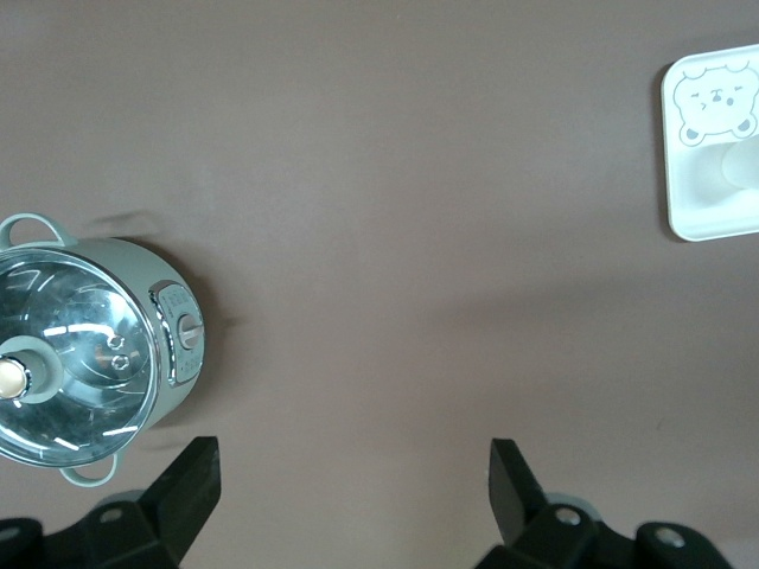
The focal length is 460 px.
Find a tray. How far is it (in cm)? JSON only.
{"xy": [694, 209], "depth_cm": 57.3}
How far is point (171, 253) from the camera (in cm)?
59.7
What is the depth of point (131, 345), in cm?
49.5
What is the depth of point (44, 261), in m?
0.477
